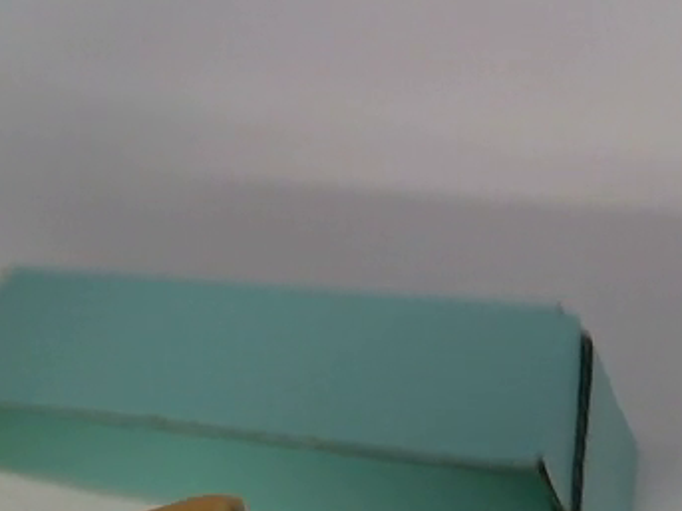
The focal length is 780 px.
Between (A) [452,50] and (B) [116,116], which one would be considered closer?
(A) [452,50]

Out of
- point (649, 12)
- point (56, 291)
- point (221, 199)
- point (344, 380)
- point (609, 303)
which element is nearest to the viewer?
point (344, 380)

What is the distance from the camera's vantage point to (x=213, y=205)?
330mm

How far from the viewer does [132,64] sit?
0.387 metres

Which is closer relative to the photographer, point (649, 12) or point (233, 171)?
point (649, 12)

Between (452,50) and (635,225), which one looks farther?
(452,50)

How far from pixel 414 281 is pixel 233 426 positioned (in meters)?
0.134

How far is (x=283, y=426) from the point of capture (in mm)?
151

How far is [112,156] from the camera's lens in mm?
365

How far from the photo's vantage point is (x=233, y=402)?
0.159 meters

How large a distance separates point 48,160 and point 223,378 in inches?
9.91

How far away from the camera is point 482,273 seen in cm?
26.9

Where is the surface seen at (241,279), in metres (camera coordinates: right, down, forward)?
(-0.037, 0.009, 0.309)

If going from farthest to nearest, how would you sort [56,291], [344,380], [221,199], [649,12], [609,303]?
[221,199] > [649,12] > [609,303] > [56,291] > [344,380]

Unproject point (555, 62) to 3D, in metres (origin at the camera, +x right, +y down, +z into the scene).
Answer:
(0.083, -0.075, 0.293)

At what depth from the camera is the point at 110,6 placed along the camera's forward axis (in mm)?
412

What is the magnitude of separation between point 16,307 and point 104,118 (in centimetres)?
19.3

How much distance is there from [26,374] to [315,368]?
0.071 meters

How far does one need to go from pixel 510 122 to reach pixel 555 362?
166 mm

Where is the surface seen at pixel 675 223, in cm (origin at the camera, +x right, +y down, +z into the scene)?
(11.2, -1.1, 24.8)

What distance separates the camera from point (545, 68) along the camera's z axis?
0.293 meters

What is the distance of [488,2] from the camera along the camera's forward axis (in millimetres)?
318

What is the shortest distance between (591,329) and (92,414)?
0.151 m
